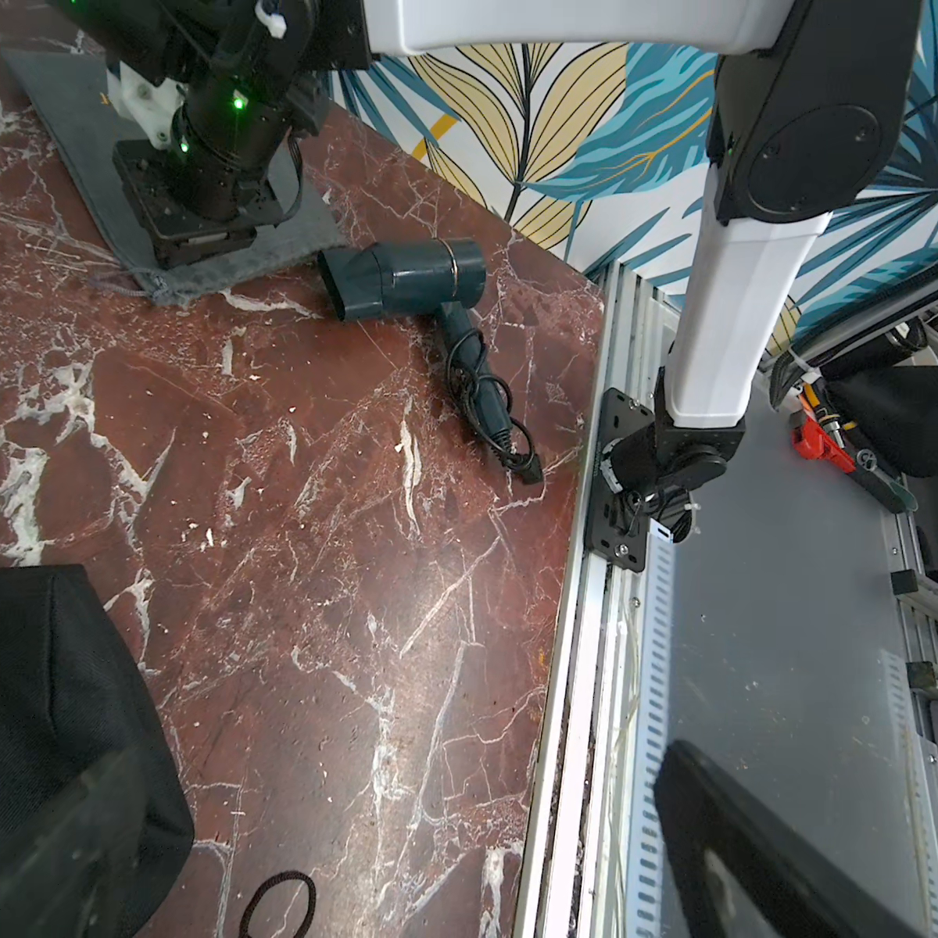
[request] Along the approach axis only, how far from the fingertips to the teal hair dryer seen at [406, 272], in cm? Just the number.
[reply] 44
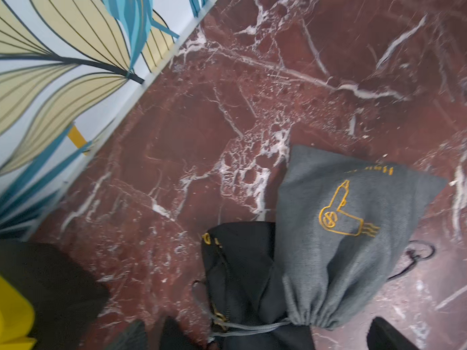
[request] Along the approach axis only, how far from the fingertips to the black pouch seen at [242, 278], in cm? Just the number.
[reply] 11
